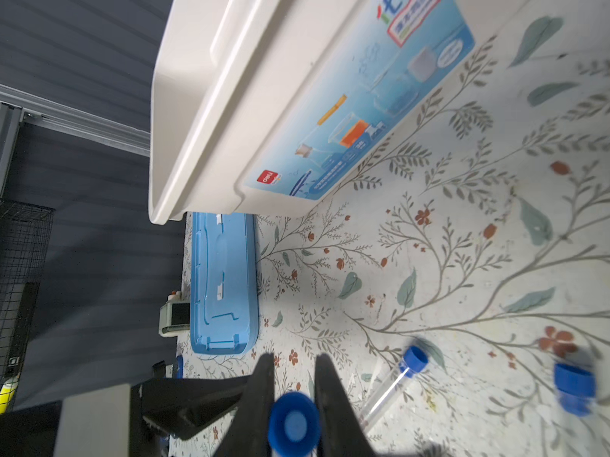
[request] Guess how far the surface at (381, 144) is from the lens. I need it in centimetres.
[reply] 25.0 centimetres from the camera.
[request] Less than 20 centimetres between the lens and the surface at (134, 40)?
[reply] no
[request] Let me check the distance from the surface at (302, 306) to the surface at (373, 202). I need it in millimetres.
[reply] Approximately 146 millimetres.
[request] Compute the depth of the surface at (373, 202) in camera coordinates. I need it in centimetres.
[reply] 25.8 centimetres.
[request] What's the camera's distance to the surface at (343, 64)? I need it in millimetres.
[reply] About 161 millimetres.
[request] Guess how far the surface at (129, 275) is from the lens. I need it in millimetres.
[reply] It's about 633 millimetres away.
